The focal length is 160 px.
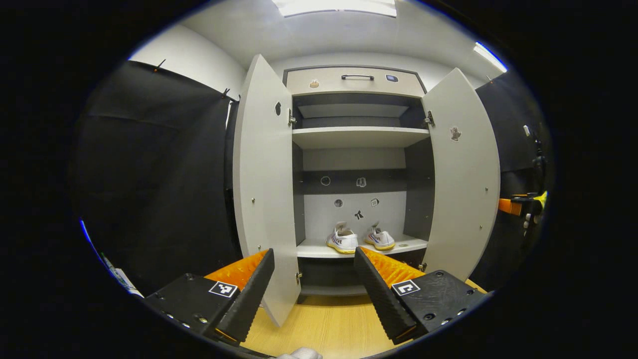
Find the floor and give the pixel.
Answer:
(329, 324)

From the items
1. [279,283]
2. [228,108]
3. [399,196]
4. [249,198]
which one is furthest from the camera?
[228,108]

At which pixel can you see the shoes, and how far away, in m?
[344,241], 0.477 m

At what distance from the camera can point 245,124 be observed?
22.5 cm

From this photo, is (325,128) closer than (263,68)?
No

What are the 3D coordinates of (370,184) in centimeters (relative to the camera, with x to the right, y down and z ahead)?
(23.9, 0.9, 70.6)

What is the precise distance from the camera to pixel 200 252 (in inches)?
27.38

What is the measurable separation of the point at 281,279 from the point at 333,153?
60.4cm

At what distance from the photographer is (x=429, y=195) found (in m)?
0.467

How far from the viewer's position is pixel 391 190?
0.697 meters

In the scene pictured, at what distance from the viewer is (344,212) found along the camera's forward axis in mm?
718

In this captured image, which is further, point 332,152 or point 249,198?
point 332,152

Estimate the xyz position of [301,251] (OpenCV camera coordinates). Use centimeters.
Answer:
(-5.9, 27.8, 52.0)

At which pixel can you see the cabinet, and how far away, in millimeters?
(356, 164), 710 millimeters

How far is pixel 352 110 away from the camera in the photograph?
609mm

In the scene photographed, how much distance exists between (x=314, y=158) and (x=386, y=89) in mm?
457

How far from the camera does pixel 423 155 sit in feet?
1.650

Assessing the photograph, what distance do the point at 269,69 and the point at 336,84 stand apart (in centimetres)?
25.6

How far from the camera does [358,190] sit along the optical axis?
28.00 inches

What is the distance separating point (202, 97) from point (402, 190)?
134.5 cm
